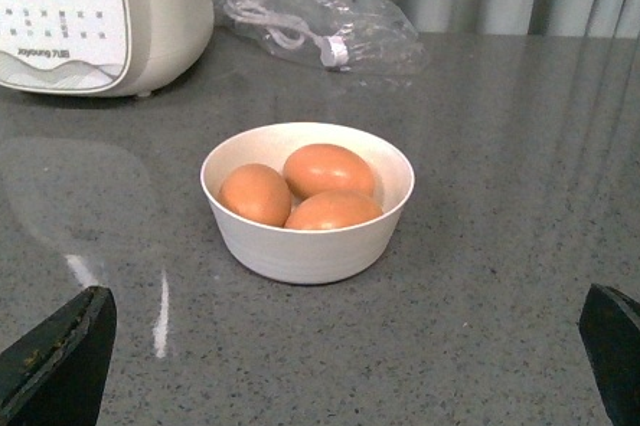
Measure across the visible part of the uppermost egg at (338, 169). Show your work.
Real span ≈ 5.3 cm
Edges: (283, 171), (371, 169)
Apparent span = √((371 − 283)² + (171 − 169)²) = 88 px
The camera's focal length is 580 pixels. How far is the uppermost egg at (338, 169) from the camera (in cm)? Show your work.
Distance from the camera = focal length × real span ÷ apparent span = 580 × 5.3 ÷ 88 = 34.9 cm
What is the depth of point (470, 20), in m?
0.732
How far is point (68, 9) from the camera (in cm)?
44.4
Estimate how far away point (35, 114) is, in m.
0.491
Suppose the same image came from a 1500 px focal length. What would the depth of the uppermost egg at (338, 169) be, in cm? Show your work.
Distance from the camera = focal length × real span ÷ apparent span = 1500 × 5.3 ÷ 88 = 90.3 cm
